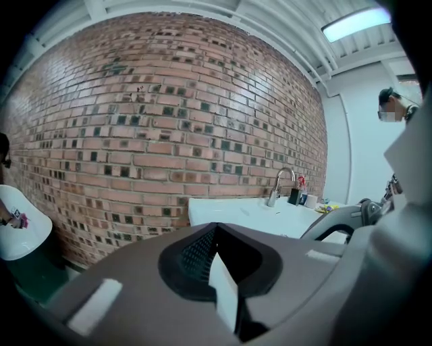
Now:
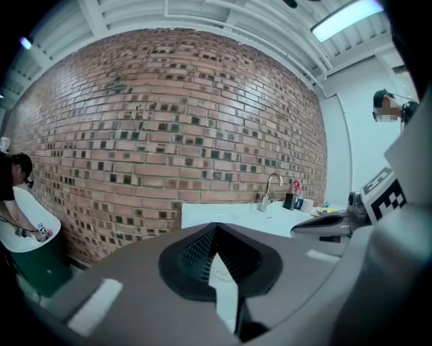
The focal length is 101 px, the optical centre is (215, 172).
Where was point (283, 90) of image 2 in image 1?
[290, 85]
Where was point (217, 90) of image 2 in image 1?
[228, 77]
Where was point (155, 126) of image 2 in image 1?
[159, 110]
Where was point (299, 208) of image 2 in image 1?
[303, 204]
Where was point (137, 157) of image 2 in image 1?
[137, 146]
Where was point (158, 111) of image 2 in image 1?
[162, 93]
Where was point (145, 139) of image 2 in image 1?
[147, 125]
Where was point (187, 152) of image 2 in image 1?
[196, 141]
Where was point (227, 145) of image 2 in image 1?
[238, 136]
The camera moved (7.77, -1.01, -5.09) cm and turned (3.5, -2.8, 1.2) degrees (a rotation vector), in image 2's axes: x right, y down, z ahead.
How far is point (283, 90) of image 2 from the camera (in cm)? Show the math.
In image 1: (290, 85)
Lens distortion: too large to triangulate
Depth ≈ 75.2 cm
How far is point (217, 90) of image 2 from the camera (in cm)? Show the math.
In image 1: (228, 77)
Lens distortion: too large to triangulate
Depth ≈ 56.7 cm
